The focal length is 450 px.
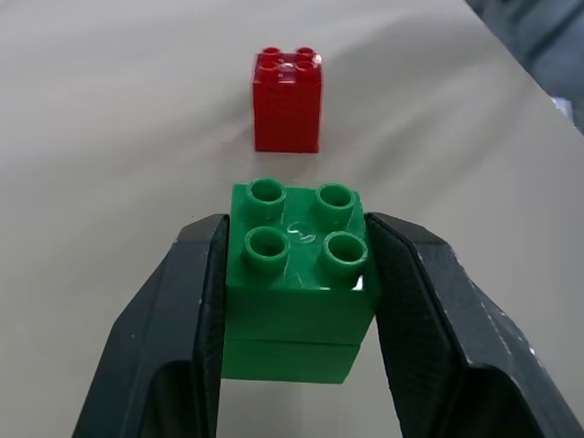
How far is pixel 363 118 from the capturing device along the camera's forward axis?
243 millimetres

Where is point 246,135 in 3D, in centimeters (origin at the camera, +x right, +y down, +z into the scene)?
(-2.4, -4.4, 23.3)

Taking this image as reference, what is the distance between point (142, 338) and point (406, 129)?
0.668ft

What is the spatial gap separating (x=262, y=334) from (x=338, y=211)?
0.098 feet

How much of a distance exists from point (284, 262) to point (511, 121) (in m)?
0.207

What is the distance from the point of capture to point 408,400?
73 mm

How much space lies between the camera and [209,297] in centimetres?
6.7

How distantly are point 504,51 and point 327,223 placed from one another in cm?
27.9

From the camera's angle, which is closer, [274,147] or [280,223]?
[280,223]

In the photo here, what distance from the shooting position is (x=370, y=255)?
0.092 m

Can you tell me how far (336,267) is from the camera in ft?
0.274

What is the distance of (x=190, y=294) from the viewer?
0.065m

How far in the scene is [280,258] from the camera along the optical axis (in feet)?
0.270

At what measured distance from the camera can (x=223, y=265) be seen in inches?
3.31

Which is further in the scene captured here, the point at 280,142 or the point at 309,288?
the point at 280,142

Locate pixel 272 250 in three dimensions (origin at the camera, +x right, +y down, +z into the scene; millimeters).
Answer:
(-4, 6, 89)

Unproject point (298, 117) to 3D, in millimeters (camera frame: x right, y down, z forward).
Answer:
(3, -48, 209)

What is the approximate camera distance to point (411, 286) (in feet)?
0.241

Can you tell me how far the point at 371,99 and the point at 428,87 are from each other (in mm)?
38

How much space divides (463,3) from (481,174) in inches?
9.24

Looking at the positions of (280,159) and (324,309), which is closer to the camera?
(324,309)
